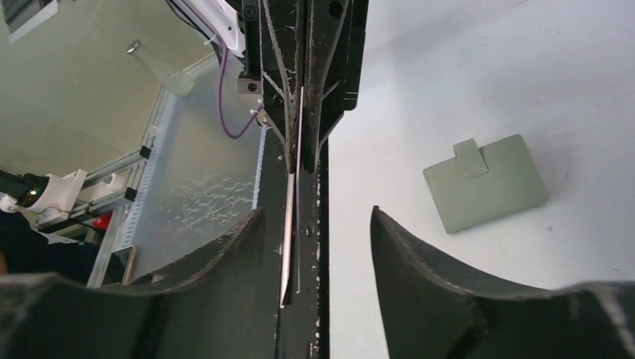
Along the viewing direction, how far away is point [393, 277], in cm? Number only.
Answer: 10.6
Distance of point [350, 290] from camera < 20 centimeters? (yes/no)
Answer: No
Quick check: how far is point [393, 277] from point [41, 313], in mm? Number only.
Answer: 91
